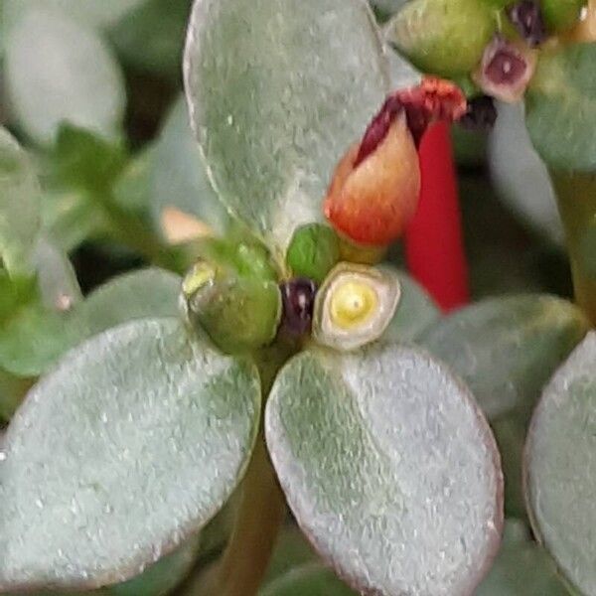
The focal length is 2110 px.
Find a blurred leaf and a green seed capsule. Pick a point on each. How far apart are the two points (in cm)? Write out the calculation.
Blurred leaf: at (508, 347), depth ≈ 15.5 cm
Green seed capsule: at (231, 308), depth ≈ 12.6 cm
Difference in the image plane ≈ 2.0 cm
Depth difference = 15.5 - 12.6 = 2.9 cm
Straight-line distance = √(difference in the image plane² + depth difference²) = √(2.0² + 2.9²) = 3.5 cm
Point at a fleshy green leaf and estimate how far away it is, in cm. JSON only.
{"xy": [386, 469], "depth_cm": 12.8}
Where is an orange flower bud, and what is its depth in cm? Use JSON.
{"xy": [387, 165], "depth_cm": 12.2}
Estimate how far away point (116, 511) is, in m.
0.128
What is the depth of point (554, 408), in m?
0.134
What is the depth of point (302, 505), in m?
0.126
